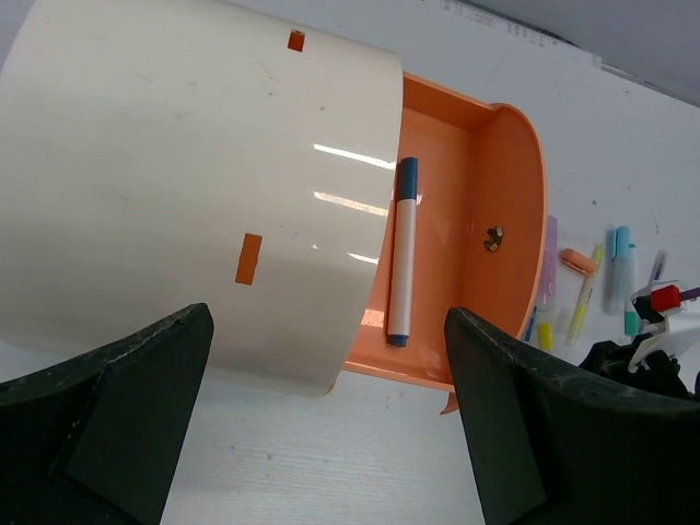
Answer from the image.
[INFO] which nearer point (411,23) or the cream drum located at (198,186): The cream drum located at (198,186)
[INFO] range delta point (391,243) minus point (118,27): 9.5 cm
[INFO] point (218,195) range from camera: 18.0 cm
